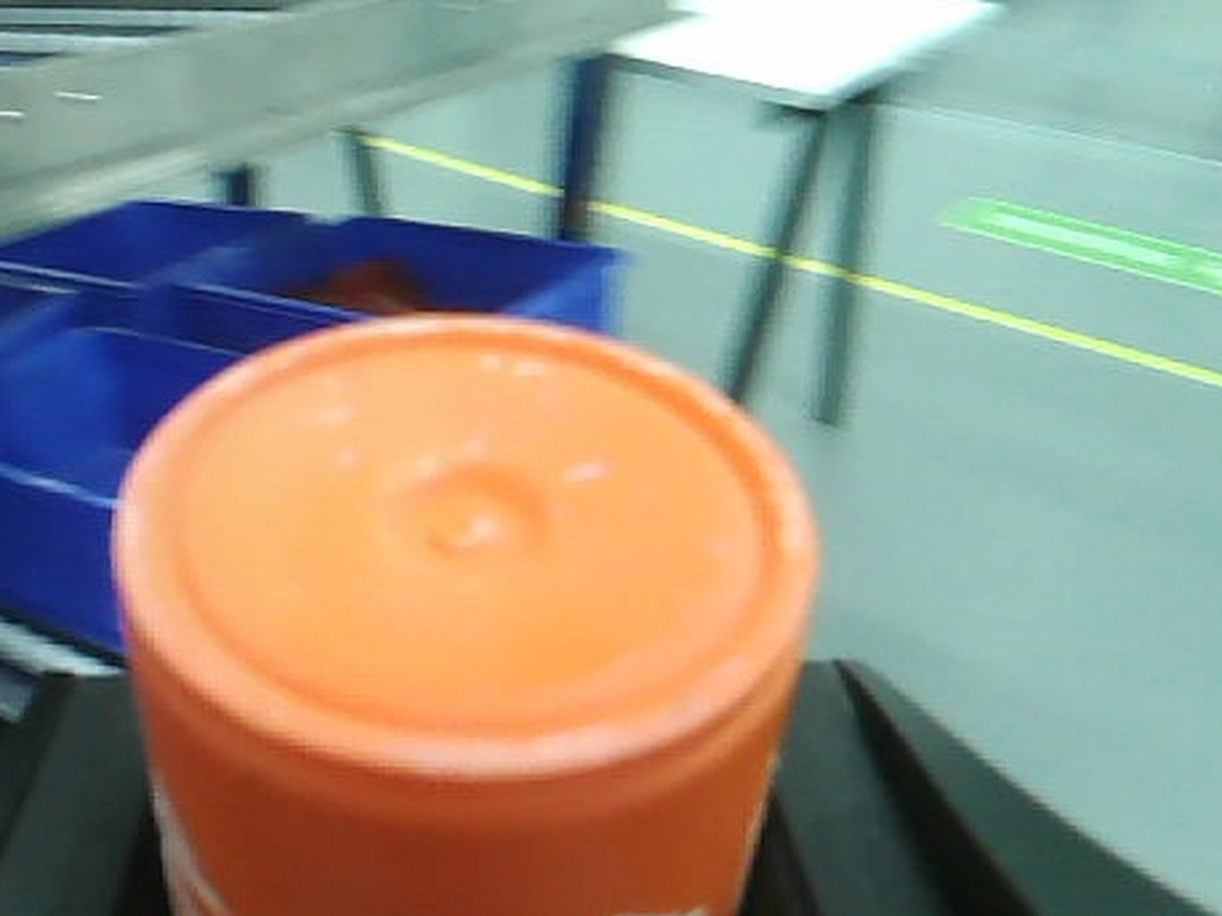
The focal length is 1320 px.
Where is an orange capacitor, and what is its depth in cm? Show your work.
Location: (464, 683)
Endpoints: (137, 696), (792, 696)
Size in pixels = 792 − 137 = 655 px
Real size ≈ 4.1 cm
Distance from the camera = focal length × real size ÷ size in pixels = 1320 × 4.1 ÷ 655 = 8.3 cm
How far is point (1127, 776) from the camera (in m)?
1.618
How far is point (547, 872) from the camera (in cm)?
7.7
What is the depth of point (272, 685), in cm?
7.6
